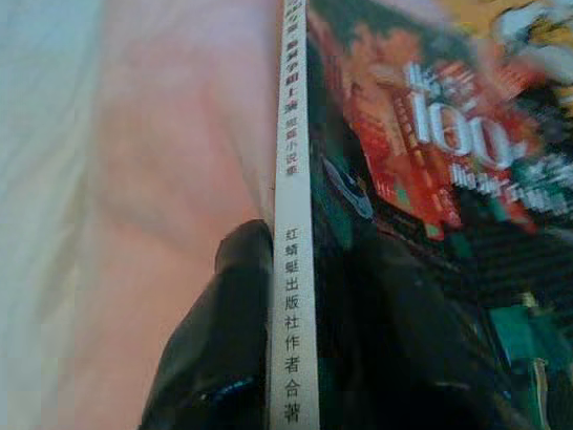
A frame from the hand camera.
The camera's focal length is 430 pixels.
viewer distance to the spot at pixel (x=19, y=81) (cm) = 34.7
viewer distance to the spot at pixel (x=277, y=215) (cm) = 8.9
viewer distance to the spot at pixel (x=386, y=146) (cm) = 13.8
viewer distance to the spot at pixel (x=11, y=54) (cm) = 37.1
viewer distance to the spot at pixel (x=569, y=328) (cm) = 12.9
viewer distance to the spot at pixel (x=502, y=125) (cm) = 17.7
